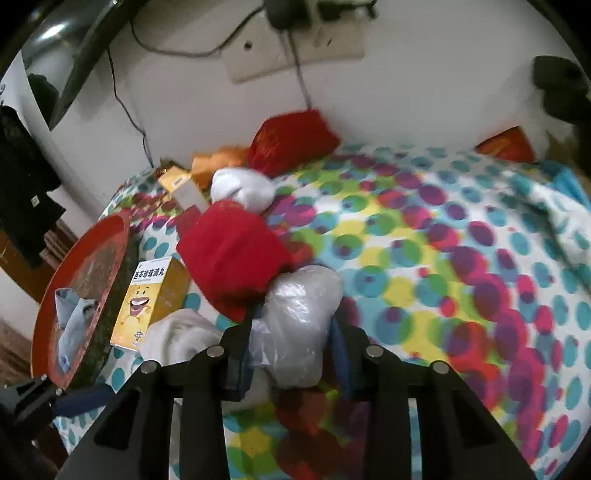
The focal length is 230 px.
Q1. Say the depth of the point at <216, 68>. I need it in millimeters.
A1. Approximately 214 millimetres

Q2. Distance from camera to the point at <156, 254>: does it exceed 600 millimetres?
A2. No

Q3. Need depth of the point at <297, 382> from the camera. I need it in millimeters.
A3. Approximately 99 millimetres

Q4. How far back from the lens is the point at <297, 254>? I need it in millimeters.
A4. Approximately 173 millimetres

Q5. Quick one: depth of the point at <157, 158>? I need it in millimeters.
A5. Approximately 387 millimetres

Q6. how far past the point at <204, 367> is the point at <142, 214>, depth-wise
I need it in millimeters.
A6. Approximately 248 millimetres

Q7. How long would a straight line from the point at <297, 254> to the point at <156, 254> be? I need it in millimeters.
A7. Approximately 173 millimetres

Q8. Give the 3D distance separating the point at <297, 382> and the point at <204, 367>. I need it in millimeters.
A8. Approximately 52 millimetres

